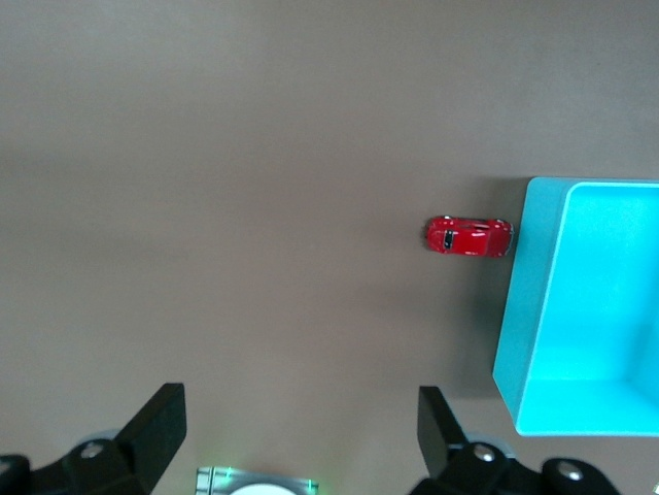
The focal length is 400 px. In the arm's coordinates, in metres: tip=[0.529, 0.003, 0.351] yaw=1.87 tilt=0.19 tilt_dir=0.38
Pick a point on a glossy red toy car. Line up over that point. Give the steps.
Glossy red toy car: pixel (449, 236)
Where the gripper would land: (315, 212)
Error right in the image ≈ 0.163 m
Error up in the image ≈ -0.027 m
Image right, in the arm's axes = (cos(yaw), sin(yaw)) = (cos(1.87), sin(1.87)) = (-0.295, 0.956)
Image up, in the arm's axes = (-sin(yaw), cos(yaw)) = (-0.956, -0.295)
Move = error right × image right + error up × image up = 0.163 × (-0.295, 0.956) + (-0.027) × (-0.956, -0.295) = (-0.022, 0.164) m
Goal = tip + move = (0.529, 0.003) + (-0.022, 0.164) = (0.507, 0.167) m
Length of the move = √((-0.022)² + 0.164²) = 0.165 m
Lined up before moving (within 0.02 m)? 0.165 ≥ 0.02, so no
